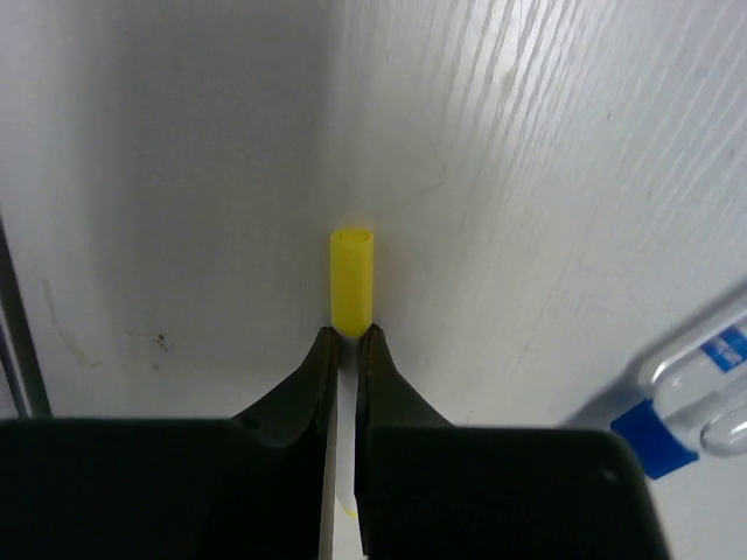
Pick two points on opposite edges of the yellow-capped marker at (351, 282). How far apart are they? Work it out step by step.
Physical size ~ 1.2 cm
Edges: (330, 282), (372, 282)
Size in pixels = 372 - 330 = 42 px
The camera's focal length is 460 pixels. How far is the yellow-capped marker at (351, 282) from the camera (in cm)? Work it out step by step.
Depth = focal length * physical size / size in pixels = 460 * 1.2 / 42 = 13.1 cm
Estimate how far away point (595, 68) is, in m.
0.108
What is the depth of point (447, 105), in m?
0.112
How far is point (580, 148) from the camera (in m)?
0.118
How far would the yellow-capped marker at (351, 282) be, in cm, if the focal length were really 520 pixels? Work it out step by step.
Depth = focal length * physical size / size in pixels = 520 * 1.2 / 42 = 14.9 cm
